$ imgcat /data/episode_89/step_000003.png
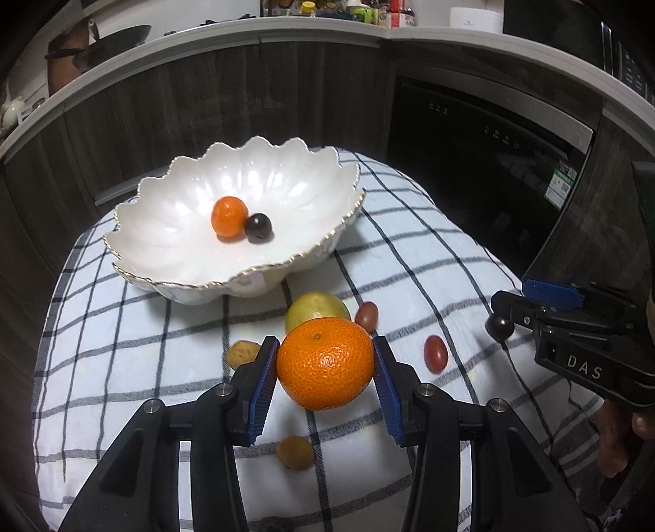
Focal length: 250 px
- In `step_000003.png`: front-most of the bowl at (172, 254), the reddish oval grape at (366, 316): The reddish oval grape
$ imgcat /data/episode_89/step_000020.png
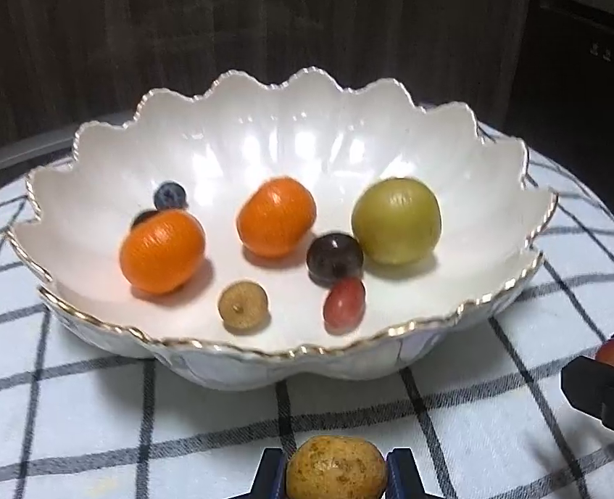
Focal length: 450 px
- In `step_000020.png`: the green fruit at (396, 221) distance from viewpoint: 22 cm
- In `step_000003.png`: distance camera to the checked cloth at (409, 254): 26 cm
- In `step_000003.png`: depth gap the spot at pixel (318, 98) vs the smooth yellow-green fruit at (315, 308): 43 cm
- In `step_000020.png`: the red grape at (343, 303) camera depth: 20 cm
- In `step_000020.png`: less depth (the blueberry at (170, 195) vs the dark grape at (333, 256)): The dark grape
